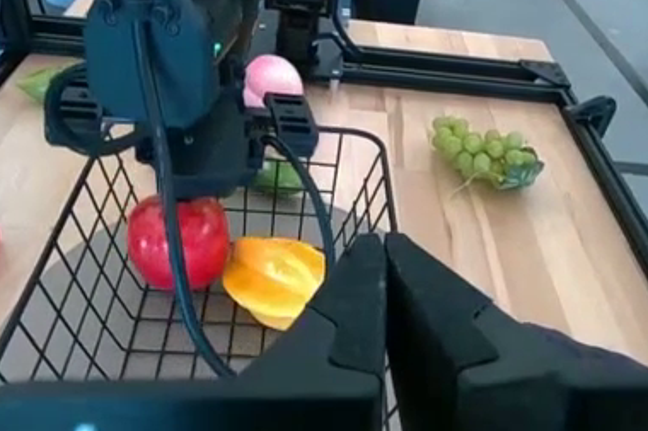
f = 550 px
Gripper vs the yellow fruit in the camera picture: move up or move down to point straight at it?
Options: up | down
down
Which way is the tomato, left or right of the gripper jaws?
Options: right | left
left
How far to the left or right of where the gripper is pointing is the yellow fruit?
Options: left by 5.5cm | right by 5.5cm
left by 5.5cm
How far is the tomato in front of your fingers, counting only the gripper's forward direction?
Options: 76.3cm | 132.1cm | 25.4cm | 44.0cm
25.4cm
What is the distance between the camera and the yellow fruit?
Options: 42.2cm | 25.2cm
42.2cm
